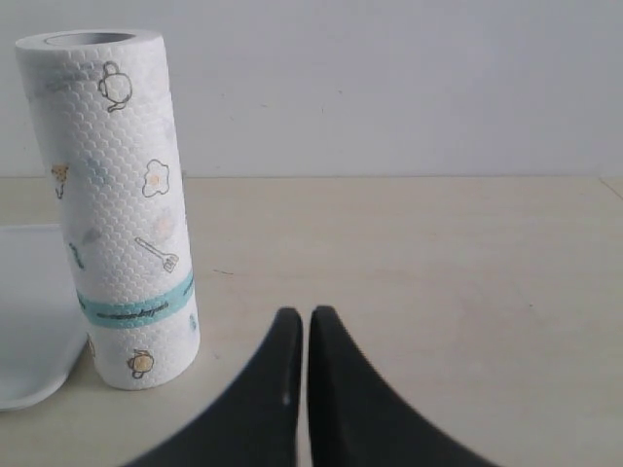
Would the paper towel roll survive a crop that discards the right half of the image?
Yes
Swinging the camera to the left, is the tray at column 42, row 321 lost from view later or earlier than the middle of the current shot?
Later
If the camera were level and pointing due south, would the paper towel roll be toward the east or west?
East
Hit the tray at column 42, row 321 from its right side, as seen in the image: would it move toward the picture's middle?
No
